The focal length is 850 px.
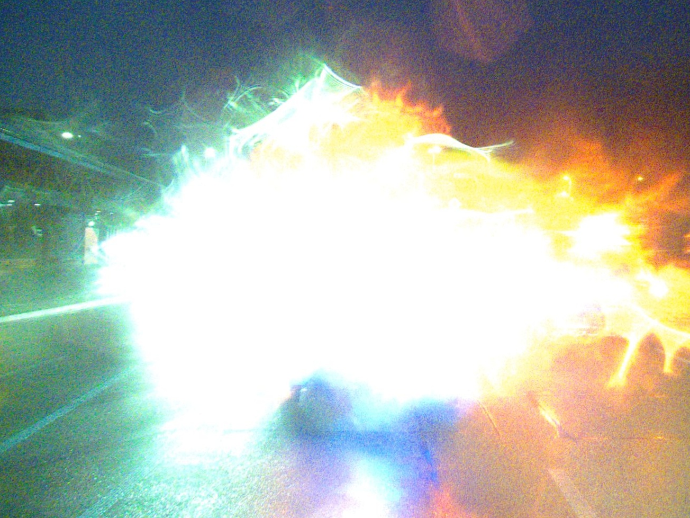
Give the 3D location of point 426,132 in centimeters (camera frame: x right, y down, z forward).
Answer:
(498, -736, 5183)

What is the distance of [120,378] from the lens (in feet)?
32.9

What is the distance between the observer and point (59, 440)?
275 inches

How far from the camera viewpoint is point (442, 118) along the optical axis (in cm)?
5160

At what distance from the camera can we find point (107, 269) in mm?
29565

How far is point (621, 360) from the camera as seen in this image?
11.4m

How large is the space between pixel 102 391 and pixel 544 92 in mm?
45192

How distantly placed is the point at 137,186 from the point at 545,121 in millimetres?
23915

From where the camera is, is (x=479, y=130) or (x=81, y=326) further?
(x=479, y=130)

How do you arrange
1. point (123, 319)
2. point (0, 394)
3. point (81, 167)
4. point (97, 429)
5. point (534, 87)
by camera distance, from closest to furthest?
point (97, 429), point (0, 394), point (123, 319), point (81, 167), point (534, 87)

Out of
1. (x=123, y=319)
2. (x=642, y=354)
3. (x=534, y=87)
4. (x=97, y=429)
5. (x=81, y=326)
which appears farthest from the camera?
(x=534, y=87)

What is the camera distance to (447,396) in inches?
300

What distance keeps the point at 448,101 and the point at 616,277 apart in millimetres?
41008

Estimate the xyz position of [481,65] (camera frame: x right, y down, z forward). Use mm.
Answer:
(8198, -11082, 50835)

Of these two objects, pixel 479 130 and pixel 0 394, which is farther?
pixel 479 130

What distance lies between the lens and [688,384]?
933 cm

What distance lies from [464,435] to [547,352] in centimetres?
496

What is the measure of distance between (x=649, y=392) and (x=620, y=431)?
78.4 inches

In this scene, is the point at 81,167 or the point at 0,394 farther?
the point at 81,167

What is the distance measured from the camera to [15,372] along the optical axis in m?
10.6

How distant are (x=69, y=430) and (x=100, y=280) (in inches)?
898

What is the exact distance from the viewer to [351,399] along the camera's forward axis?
7.64 meters

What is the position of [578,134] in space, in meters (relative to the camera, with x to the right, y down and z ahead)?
(13.78, -7.00, 49.47)
